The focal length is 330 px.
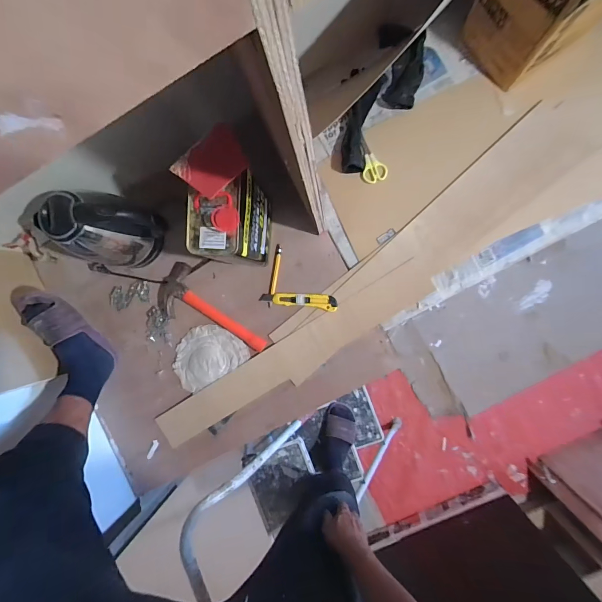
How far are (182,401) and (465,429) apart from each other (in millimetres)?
1230

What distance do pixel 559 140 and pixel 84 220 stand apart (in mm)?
921

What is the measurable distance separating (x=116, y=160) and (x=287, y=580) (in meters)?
0.892

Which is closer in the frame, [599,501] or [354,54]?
[354,54]

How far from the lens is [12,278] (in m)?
0.715

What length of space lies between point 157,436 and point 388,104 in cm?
90.8

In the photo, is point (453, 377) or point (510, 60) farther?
point (453, 377)

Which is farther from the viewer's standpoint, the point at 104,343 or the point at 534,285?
the point at 534,285

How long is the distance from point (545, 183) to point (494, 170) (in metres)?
0.106

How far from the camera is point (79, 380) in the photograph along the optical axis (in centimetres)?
69.6

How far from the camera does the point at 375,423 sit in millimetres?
1328

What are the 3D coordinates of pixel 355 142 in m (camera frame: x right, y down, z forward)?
(0.111, -0.325, 0.683)

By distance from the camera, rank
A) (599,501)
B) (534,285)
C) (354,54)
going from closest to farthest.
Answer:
(354,54), (599,501), (534,285)

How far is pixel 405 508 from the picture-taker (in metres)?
1.502

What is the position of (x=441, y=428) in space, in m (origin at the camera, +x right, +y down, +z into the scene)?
(0.623, 0.564, 1.476)

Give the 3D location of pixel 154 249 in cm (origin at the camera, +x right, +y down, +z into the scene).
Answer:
(-34.5, -12.1, 78.6)

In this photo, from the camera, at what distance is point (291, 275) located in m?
0.750

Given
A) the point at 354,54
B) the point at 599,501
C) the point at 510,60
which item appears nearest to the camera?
the point at 510,60

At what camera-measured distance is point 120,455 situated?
2.617 feet

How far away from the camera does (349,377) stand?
739 mm

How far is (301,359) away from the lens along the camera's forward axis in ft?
2.448

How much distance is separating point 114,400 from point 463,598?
1207 millimetres

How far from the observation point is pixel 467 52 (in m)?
0.683
